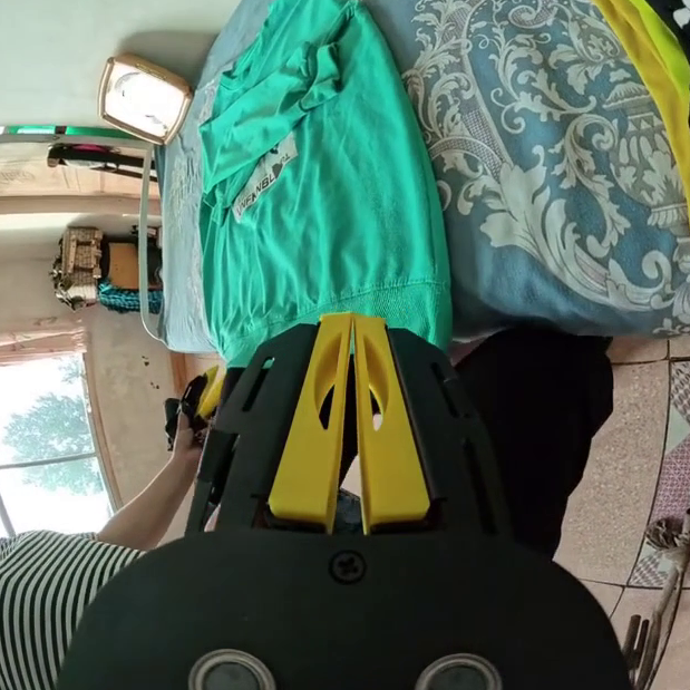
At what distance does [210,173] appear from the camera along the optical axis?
68.3cm

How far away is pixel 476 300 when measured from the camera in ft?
0.800

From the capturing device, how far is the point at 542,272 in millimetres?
197

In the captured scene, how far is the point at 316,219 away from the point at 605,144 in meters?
0.327

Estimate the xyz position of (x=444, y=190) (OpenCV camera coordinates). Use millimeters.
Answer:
(91, -140, 254)

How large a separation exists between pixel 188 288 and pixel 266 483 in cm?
98.6

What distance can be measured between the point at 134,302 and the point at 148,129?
6.695ft

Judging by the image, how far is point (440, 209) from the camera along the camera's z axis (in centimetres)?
25.1

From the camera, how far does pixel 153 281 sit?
97.10 inches

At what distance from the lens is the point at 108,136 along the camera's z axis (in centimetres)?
104.3

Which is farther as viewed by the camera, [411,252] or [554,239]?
[411,252]

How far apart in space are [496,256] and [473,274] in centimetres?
2.5

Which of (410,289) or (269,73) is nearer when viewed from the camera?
(410,289)

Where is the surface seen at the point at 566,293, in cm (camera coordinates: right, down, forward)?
(16.2, -3.5, 19.2)

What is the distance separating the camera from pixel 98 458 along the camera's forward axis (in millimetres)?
2701

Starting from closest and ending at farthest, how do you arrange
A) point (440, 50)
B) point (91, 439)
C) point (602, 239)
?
point (602, 239)
point (440, 50)
point (91, 439)

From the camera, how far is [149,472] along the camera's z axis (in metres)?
3.020

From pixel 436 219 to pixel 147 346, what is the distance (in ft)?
11.755

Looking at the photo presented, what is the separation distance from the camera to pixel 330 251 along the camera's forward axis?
35.3cm

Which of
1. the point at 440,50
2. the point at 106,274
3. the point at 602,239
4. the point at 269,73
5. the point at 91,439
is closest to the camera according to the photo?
the point at 602,239

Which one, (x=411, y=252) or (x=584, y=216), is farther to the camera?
(x=411, y=252)

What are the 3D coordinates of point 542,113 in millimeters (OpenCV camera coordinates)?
(152, -175, 169)

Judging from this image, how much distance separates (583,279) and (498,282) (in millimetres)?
66
